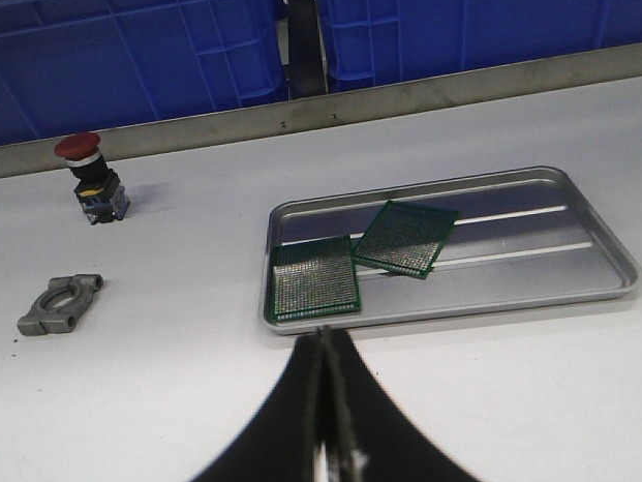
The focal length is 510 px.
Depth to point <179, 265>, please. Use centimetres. 40.4
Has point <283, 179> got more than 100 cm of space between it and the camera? No
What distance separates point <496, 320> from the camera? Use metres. 0.311
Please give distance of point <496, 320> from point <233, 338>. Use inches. 6.5
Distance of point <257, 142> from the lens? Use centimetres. 55.8
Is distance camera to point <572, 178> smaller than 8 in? No
